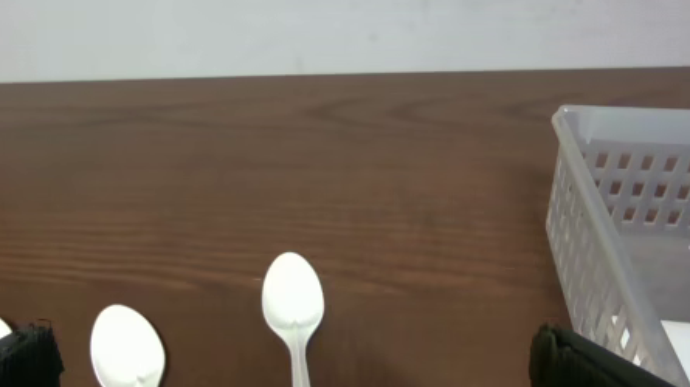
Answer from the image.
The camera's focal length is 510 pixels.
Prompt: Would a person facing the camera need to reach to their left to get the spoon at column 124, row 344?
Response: no

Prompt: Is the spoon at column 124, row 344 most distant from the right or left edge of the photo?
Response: right

